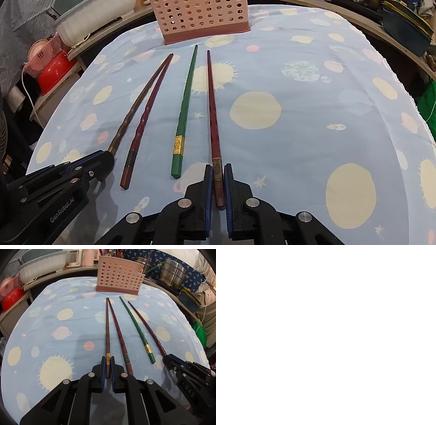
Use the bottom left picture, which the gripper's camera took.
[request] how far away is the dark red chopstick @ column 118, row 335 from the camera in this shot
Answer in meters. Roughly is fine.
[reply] 0.16
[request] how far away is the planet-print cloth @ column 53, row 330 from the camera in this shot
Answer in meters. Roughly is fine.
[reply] 0.15
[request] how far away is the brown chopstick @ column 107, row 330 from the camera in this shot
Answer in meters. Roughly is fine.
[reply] 0.17
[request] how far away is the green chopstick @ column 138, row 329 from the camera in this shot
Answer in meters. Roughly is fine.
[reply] 0.18
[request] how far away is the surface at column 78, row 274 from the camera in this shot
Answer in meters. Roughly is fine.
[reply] 0.50
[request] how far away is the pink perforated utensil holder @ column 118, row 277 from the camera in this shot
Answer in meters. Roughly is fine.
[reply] 0.25
